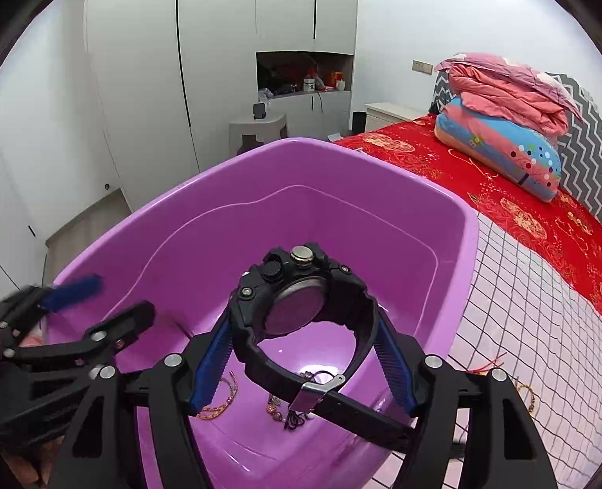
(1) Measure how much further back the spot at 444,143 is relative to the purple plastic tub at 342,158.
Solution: About 60.9 cm.
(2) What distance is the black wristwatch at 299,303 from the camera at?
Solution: About 11.8 cm.
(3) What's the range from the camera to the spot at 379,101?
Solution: About 180.9 cm.
